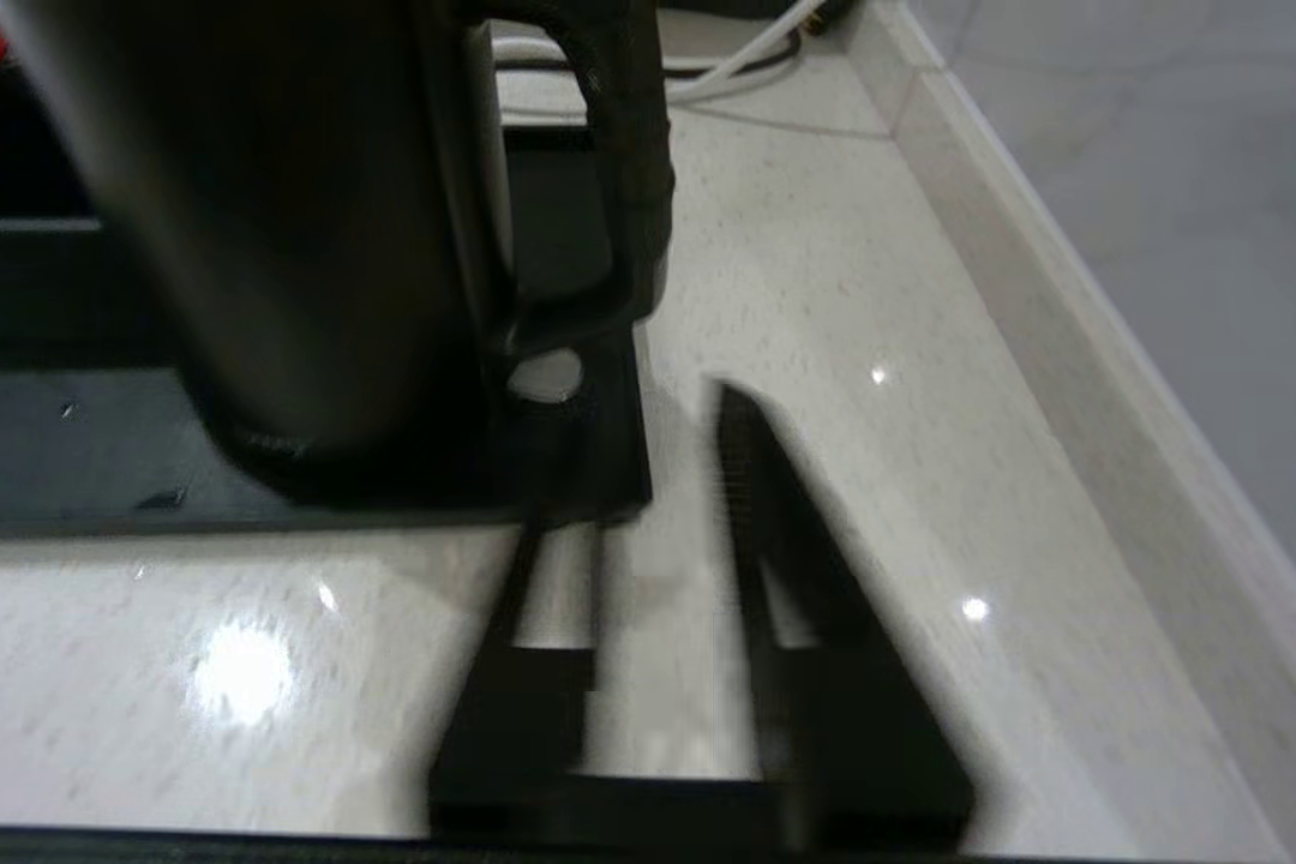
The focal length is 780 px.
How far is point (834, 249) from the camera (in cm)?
39.6
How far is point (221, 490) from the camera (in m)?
0.289
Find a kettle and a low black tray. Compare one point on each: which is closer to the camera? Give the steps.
Kettle: at (280, 124), depth: about 16.9 cm
Low black tray: at (18, 427), depth: about 30.0 cm
Comparison: 16.9 < 30.0
Closer: kettle
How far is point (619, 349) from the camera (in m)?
0.328
